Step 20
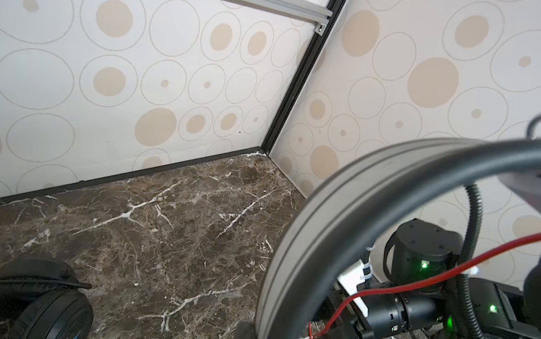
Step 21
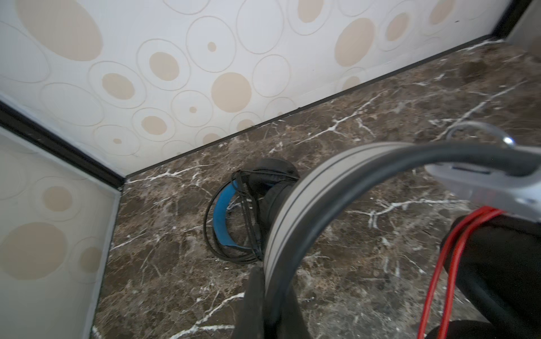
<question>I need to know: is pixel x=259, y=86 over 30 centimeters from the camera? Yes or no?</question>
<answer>Yes.</answer>
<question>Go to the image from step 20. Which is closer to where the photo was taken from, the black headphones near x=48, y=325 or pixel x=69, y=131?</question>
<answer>The black headphones near x=48, y=325.</answer>
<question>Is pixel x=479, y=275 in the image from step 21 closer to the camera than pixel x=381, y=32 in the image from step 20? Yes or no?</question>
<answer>Yes.</answer>
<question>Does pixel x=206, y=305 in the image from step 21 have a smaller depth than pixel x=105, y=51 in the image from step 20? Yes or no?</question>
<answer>Yes.</answer>
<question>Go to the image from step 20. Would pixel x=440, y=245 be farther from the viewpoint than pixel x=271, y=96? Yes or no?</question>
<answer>No.</answer>
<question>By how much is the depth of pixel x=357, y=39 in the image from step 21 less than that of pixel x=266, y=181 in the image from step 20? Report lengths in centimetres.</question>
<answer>38.3 centimeters.</answer>
